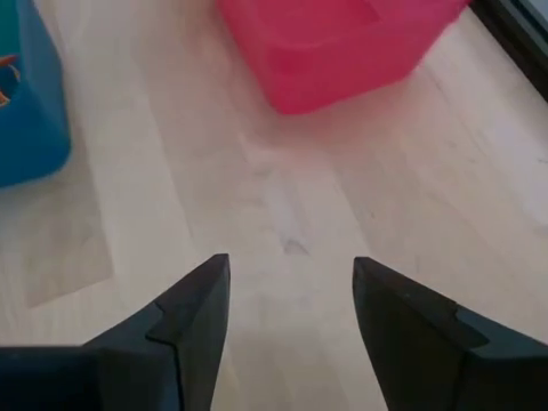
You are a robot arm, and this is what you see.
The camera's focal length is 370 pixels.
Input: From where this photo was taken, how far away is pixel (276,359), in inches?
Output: approximately 7.4 inches
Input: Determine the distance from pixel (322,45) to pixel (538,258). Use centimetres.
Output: approximately 16.8 centimetres
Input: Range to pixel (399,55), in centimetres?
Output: approximately 22.7 centimetres
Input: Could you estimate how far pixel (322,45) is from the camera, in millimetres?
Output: approximately 187 millimetres
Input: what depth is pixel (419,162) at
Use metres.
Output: approximately 0.235 metres
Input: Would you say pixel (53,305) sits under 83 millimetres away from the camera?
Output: no
